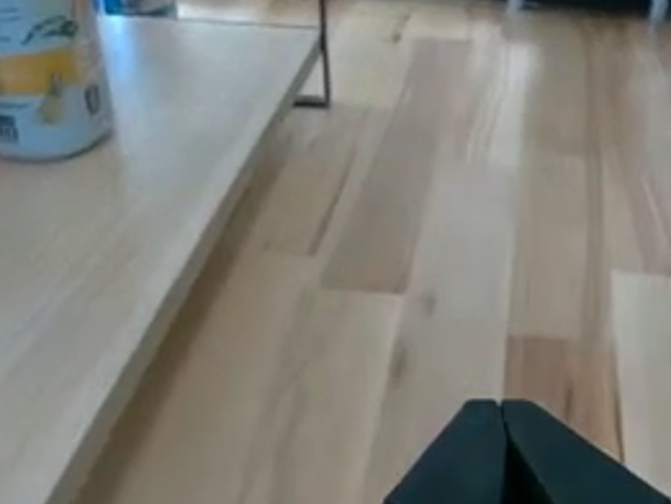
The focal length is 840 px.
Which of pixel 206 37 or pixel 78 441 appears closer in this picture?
pixel 78 441

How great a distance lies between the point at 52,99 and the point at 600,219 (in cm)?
24.9

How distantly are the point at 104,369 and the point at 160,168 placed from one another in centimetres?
12.2

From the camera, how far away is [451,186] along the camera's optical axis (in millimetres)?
426

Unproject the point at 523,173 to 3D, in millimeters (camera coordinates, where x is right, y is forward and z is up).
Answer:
(99, 433, 41)

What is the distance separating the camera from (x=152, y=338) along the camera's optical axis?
0.281 meters

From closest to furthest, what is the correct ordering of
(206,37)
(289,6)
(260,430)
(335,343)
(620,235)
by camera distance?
(260,430)
(335,343)
(620,235)
(206,37)
(289,6)

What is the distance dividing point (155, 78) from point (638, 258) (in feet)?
0.833

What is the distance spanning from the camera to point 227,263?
0.379 metres

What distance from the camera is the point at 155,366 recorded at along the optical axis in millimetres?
326

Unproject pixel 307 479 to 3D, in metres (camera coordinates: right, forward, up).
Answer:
(-0.009, 0.276, -0.076)

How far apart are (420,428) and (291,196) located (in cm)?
16.8

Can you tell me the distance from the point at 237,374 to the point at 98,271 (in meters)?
0.063

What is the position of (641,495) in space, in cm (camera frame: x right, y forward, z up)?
(2.8, 7.3, -2.2)

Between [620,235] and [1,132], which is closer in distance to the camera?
[1,132]

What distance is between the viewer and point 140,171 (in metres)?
0.360

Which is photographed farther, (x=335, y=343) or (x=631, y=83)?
(x=631, y=83)

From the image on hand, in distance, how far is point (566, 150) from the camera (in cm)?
45.3

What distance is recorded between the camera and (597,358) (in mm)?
317

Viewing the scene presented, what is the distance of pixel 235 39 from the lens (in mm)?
474

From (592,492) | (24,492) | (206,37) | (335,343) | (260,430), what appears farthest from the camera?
(206,37)

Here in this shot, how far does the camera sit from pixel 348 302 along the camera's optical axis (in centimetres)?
35.4

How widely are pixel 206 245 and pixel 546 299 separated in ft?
0.464
